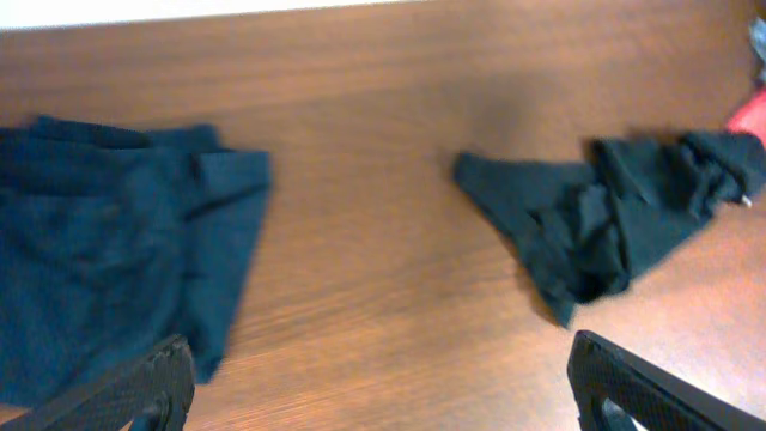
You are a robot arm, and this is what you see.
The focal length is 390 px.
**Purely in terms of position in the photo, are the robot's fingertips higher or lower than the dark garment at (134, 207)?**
lower

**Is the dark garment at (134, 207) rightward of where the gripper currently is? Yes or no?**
no

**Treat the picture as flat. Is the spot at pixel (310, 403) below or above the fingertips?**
below

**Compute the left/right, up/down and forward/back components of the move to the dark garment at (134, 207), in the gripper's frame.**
left: 8.6 in / down: 2.8 in / forward: 9.3 in

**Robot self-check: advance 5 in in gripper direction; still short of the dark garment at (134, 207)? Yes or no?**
yes

